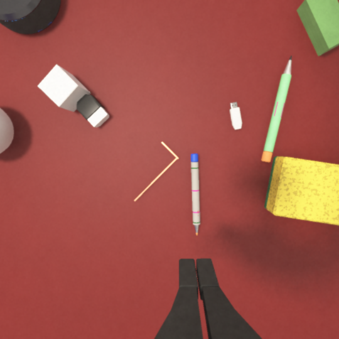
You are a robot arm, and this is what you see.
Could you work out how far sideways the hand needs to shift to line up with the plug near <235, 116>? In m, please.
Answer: right 0.057
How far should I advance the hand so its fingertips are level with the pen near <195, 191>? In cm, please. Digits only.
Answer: 12.3
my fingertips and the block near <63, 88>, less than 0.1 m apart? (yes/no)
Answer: no
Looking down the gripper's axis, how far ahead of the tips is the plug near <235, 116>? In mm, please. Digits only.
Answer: 125
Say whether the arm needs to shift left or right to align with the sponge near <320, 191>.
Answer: right
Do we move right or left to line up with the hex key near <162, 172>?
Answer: left
